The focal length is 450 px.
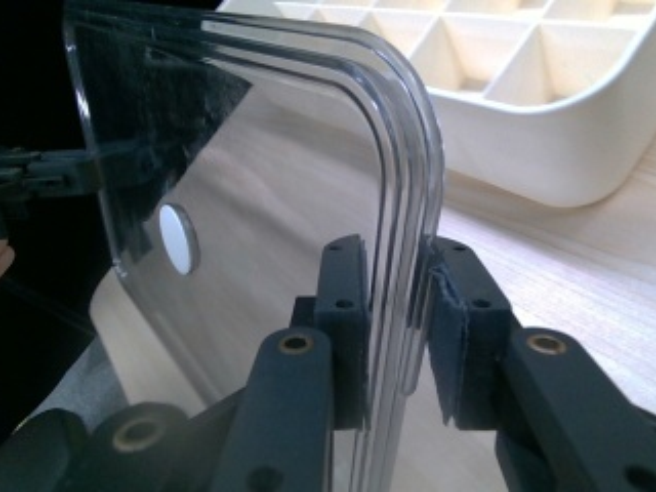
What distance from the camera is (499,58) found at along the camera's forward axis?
227 millimetres

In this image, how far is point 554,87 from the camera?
8.35 inches

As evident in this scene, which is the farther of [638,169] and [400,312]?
[638,169]

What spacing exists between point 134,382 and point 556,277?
277 mm

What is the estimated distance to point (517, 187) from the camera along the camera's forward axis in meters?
0.200

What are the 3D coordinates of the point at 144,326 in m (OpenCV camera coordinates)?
(-0.135, 0.060, 0.338)

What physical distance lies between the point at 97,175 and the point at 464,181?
9.82 inches

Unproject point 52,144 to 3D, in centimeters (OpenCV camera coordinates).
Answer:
(-61.7, -22.8, 102.9)

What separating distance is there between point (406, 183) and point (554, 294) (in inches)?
4.74

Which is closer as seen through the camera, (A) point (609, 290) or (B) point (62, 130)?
(A) point (609, 290)

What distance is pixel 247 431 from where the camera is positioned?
5.5cm

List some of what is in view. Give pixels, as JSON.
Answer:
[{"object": "lid", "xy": [269, 165]}]

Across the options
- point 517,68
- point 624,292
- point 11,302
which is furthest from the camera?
point 11,302

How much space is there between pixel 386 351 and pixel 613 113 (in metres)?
0.115

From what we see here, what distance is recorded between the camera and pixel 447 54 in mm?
242

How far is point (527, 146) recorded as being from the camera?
16.2 centimetres

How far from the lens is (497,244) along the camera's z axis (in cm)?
20.6

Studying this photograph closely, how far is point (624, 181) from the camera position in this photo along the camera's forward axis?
186 millimetres
